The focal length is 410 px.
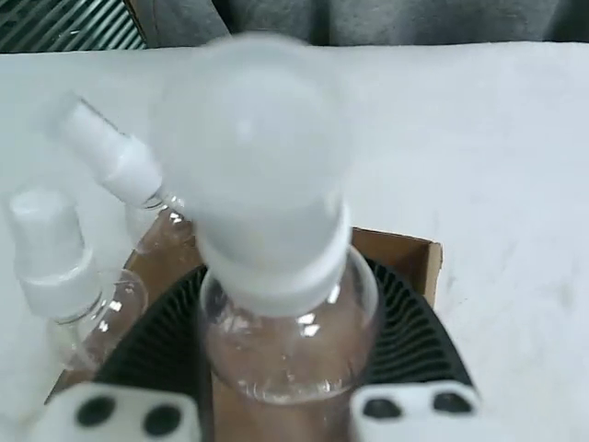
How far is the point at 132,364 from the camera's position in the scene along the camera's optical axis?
87 millimetres

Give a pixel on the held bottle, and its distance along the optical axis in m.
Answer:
(284, 359), 0.100 m

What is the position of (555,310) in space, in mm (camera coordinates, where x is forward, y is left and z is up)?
(228, -138, -49)

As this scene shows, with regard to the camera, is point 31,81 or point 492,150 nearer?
point 492,150

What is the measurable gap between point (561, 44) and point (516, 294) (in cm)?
26.1

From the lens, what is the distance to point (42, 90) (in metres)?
0.442

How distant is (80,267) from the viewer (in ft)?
0.433

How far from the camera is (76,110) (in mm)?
142

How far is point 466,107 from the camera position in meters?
0.337

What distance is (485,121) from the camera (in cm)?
32.4

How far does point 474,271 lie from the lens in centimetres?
24.9

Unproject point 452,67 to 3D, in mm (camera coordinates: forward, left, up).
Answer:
(370, -132, 136)

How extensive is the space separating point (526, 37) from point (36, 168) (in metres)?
0.443

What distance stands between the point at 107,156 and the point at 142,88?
305 millimetres

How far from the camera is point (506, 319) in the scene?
22.9cm

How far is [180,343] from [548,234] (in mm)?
242

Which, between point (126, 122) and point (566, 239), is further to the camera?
point (126, 122)

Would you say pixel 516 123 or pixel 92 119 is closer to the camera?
pixel 92 119
